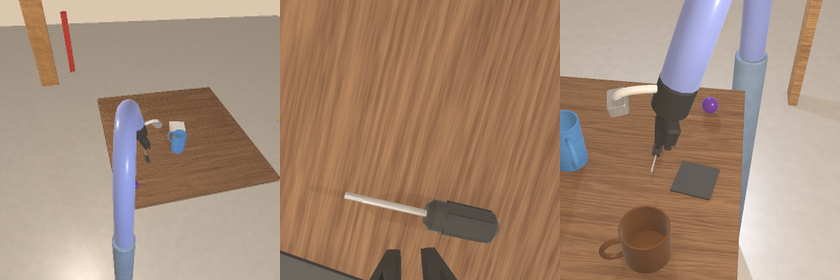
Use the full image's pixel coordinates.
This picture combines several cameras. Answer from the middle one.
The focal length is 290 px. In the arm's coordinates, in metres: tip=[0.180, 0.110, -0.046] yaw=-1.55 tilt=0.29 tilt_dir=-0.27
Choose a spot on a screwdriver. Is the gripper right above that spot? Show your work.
Screwdriver: at (446, 217)
Going straight down, the gripper lands at: (401, 212)
Offset right in the image: about 0.023 m
Offset up in the image: about 0.002 m
Image right, in the arm's axes = (cos(yaw), sin(yaw)) = (cos(-1.55), sin(-1.55)) = (0.021, -1.000)
Image up, in the arm's axes = (-sin(yaw), cos(yaw)) = (1.000, 0.021)
Move = offset right * image right + offset up * image up = 0.023 * (0.021, -1.000) + 0.002 * (1.000, 0.021) = (0.002, -0.023) m
Target = tip + move = (0.180, 0.110) + (0.002, -0.023) = (0.182, 0.087) m
Length of the move = sqrt(0.002^2 + (-0.023)^2) = 0.023 m
Lined up (within 0.02 m)? 0.023 >= 0.02, so no
